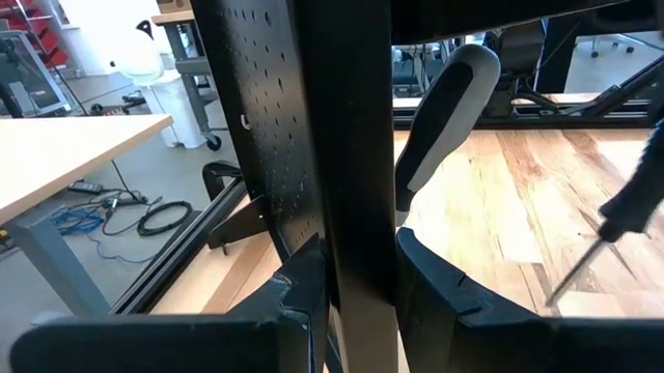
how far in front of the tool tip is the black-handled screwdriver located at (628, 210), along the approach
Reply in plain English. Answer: 5.9 centimetres in the pointing direction.
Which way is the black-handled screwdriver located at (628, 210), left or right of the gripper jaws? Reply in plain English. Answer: From what I can see, right.
